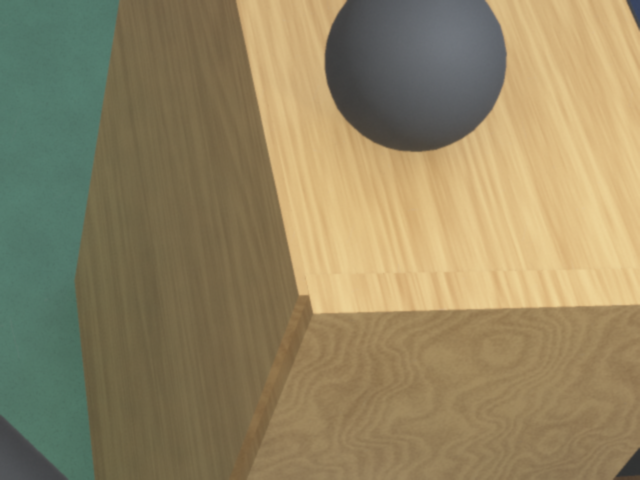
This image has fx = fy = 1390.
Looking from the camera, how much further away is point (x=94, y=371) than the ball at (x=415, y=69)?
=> 48.8 cm
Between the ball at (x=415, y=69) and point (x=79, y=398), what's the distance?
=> 59.3 cm
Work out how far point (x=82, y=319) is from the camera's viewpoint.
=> 102.6 cm
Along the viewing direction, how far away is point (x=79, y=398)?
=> 100.8 cm
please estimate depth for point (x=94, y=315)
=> 96.4 cm
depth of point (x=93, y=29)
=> 123.6 cm
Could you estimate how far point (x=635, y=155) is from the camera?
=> 55.8 cm
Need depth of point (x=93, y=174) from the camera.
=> 96.1 cm
